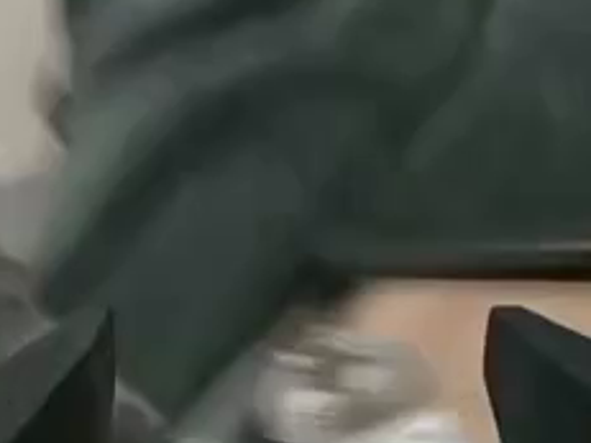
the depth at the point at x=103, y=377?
4in.
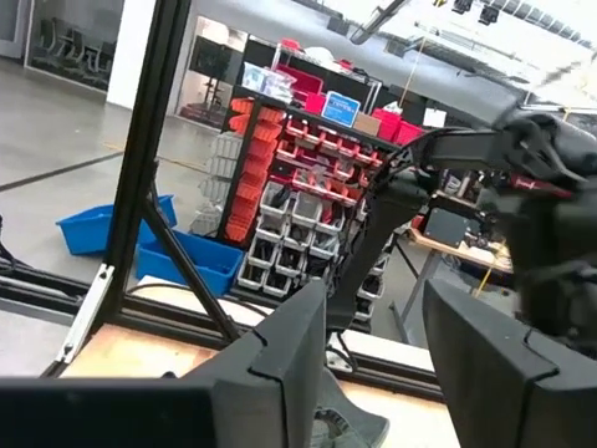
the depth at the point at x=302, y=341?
3in.
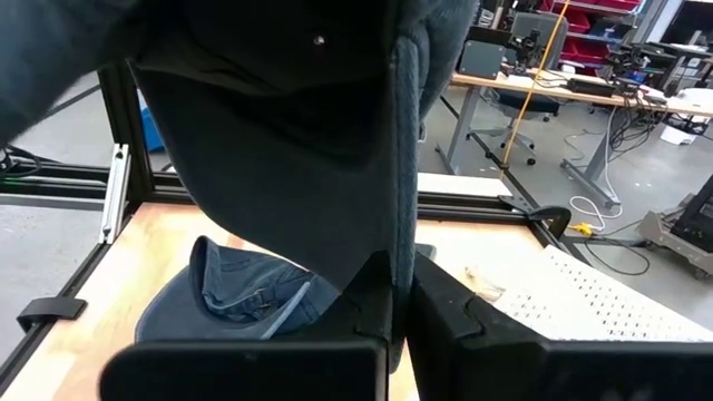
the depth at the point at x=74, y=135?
97in.
